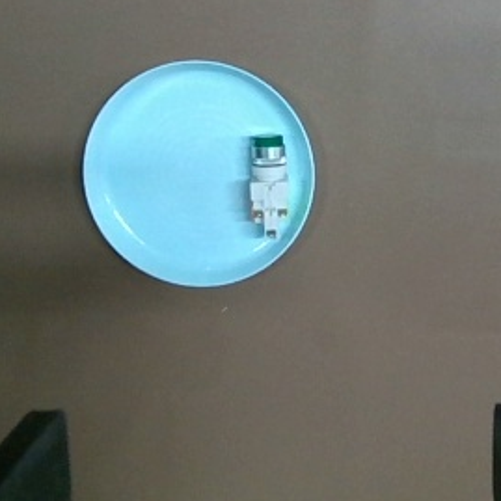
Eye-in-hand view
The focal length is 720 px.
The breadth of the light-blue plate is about 18.8 centimetres.
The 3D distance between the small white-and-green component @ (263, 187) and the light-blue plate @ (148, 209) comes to 10.4 centimetres.
